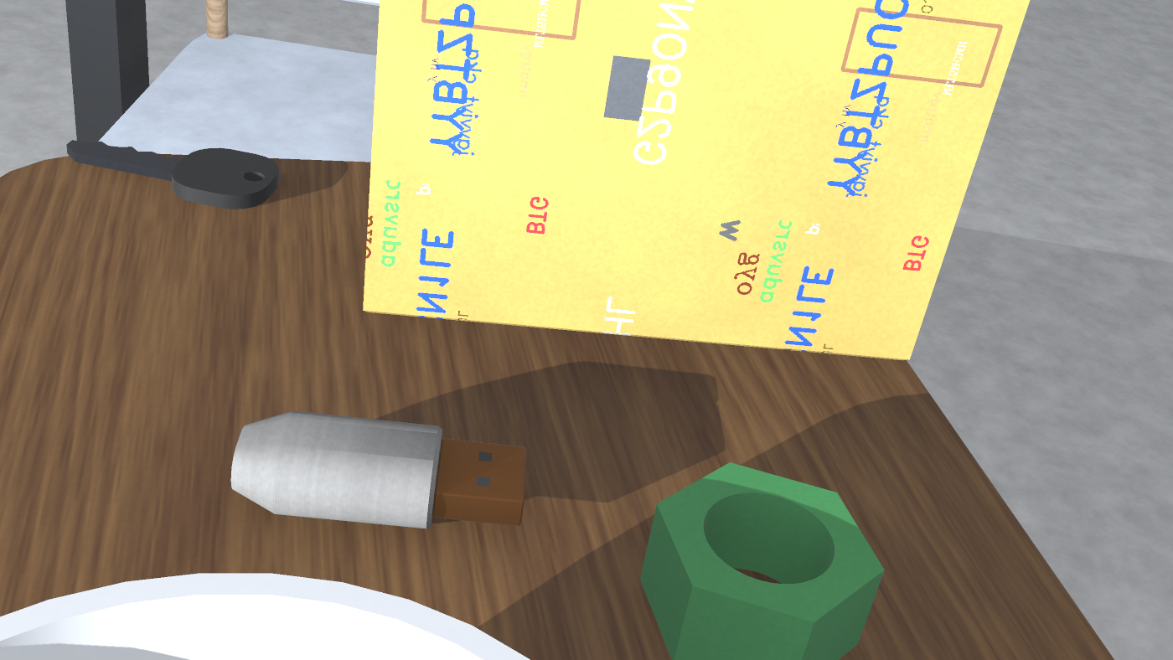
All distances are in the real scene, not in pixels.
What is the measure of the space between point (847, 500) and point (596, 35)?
0.079 metres

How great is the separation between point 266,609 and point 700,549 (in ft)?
0.181

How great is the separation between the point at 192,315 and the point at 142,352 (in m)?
0.013

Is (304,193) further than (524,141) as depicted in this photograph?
Yes

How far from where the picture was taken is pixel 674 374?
0.215 m

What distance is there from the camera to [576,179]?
20.5 cm

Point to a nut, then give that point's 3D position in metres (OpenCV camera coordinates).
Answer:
(770, 545), at (0.025, 0.029, 0.174)

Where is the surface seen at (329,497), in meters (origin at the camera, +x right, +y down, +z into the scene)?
(-0.034, 0.022, 0.167)

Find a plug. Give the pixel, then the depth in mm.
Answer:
[376, 471], 168 mm

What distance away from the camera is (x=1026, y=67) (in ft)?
11.677

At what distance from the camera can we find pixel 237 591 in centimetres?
12.8

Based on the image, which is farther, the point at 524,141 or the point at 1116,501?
the point at 1116,501

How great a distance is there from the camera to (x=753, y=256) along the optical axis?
214 millimetres

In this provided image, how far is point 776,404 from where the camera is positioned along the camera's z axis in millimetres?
211

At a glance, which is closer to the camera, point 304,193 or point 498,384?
point 498,384

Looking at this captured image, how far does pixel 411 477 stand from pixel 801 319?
0.273 feet

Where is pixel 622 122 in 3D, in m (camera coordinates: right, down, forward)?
(0.006, -0.032, 0.200)

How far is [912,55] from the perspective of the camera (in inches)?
7.72

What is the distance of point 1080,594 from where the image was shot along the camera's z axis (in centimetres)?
172.6
